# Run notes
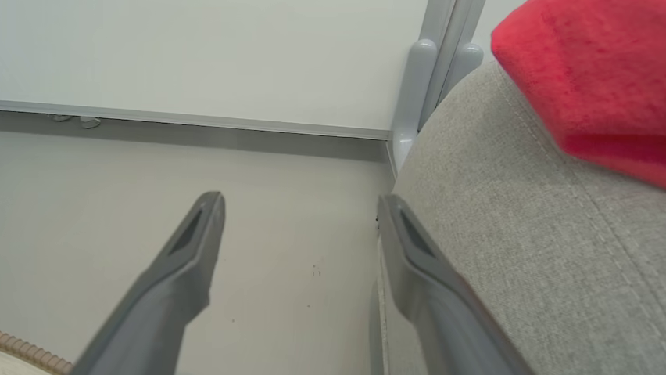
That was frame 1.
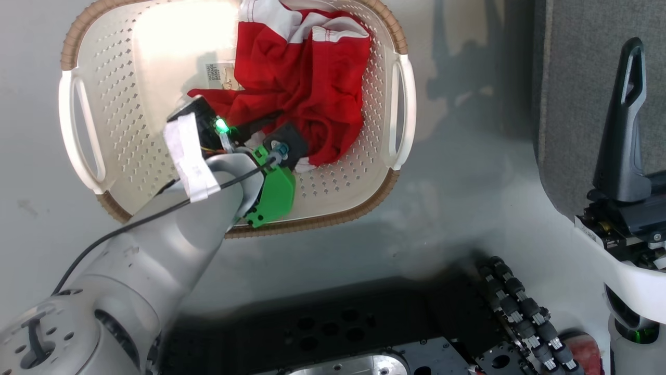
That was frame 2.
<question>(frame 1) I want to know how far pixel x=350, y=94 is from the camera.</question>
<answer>61.9 cm</answer>
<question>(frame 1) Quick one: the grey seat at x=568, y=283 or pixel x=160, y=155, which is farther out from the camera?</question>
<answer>pixel x=160, y=155</answer>
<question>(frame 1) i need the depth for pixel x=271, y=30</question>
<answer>54.7 cm</answer>
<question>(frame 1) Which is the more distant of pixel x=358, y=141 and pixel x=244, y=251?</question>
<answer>pixel x=358, y=141</answer>
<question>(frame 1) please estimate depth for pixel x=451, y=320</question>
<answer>7.6 cm</answer>
